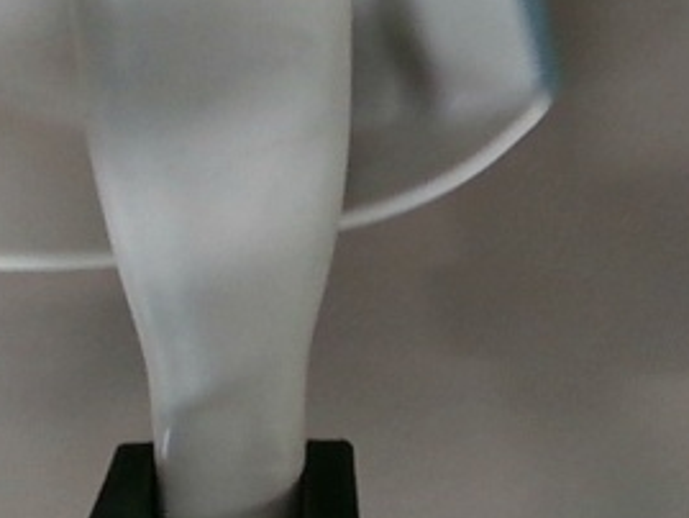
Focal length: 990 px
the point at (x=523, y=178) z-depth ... 18.7cm.
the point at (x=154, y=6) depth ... 12.7cm.
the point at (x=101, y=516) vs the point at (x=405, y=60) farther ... The point at (x=405, y=60).
